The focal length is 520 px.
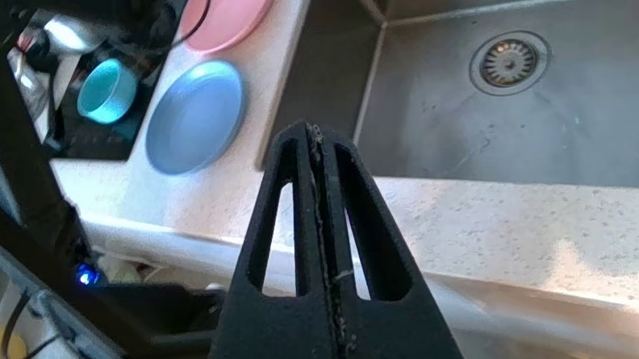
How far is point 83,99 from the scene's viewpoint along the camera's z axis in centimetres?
95.0

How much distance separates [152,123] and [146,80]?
14.0cm

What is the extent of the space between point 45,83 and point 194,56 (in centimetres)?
48.0

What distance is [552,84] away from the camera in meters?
0.80

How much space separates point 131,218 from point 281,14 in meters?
0.41

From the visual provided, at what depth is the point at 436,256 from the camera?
0.55 m

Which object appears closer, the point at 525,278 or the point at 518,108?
the point at 525,278

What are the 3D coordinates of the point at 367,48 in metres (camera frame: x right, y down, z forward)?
(0.088, -0.243, 0.965)

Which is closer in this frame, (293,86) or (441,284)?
(441,284)

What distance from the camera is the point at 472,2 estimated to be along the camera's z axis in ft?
2.94

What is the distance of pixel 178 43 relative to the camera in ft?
3.11

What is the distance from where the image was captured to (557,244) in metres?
0.50

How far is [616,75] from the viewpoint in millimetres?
762

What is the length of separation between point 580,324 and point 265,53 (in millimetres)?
556

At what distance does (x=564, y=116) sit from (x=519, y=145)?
7.1cm

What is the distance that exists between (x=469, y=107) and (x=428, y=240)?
1.189 feet

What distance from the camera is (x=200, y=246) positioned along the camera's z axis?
0.75m

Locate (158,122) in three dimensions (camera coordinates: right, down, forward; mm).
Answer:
(-279, -100, 879)

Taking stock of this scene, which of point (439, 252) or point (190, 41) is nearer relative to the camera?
point (439, 252)

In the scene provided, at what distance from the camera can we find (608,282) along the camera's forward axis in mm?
471

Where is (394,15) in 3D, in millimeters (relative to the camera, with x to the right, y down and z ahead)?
(139, -305, 974)
